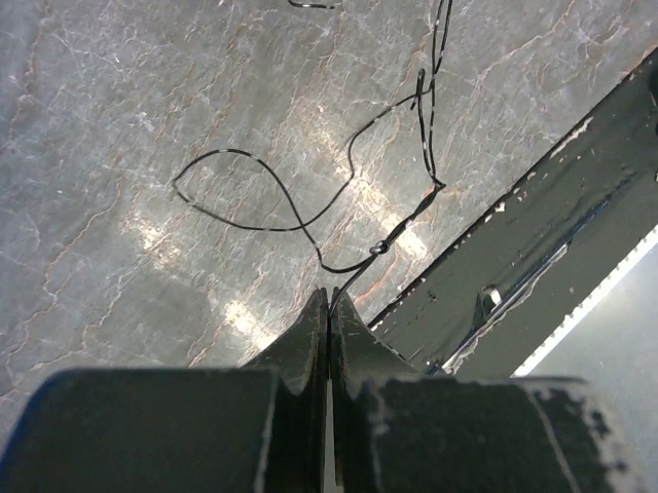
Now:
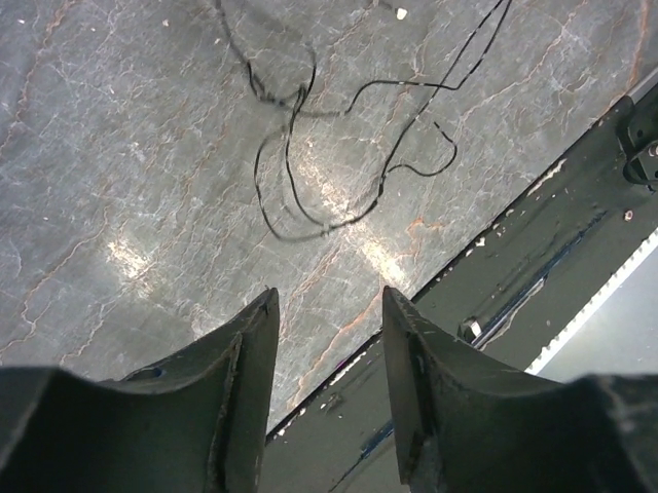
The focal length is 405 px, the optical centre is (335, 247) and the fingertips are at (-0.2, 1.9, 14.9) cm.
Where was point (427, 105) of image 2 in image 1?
[442, 64]
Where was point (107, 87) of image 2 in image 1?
[112, 56]
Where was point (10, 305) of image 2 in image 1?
[32, 278]
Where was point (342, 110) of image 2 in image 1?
[353, 72]
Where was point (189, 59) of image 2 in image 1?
[193, 22]
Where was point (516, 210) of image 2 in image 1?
[538, 173]
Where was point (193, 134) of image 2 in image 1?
[201, 101]
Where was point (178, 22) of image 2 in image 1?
out of view
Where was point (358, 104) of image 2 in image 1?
[369, 64]
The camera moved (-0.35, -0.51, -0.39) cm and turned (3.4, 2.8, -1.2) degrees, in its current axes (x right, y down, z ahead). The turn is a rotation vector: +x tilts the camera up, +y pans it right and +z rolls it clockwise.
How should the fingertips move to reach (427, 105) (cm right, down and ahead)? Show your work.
In image 1: (442, 64)
Lens distortion: small
Without the rotation = (442, 64) rotated by (-3.4, -2.8, 1.2) degrees = (422, 96)
Disparity in y = 96 - 105 = -9 px, too small to triangulate
Estimated depth: about 25.9 cm
Right of the camera = (x - centre x) * depth / focal length = (427 - 335) * 25.9 / 405 = 5.9 cm
Down from the camera = (y - centre y) * depth / focal length = (105 - 247) * 25.9 / 405 = -9.1 cm
Offset = (right, down, depth) - fingertips = (5.9, -9.1, 25.9) - (-0.2, 1.9, 14.9) = (6.1, -11.0, 11.0) cm
Would the fingertips close on that exact spot? no
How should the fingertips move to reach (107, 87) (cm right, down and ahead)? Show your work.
In image 1: (112, 56)
Lens distortion: small, but the point shifts too little to triangulate reliably
Estimated depth: about 20.1 cm
Right of the camera: about -11.5 cm
Down from the camera: about -8.1 cm
Offset = (right, down, depth) - fingertips = (-11.5, -8.1, 20.1) - (-0.2, 1.9, 14.9) = (-11.3, -10.0, 5.2) cm
Would the fingertips close on that exact spot? no
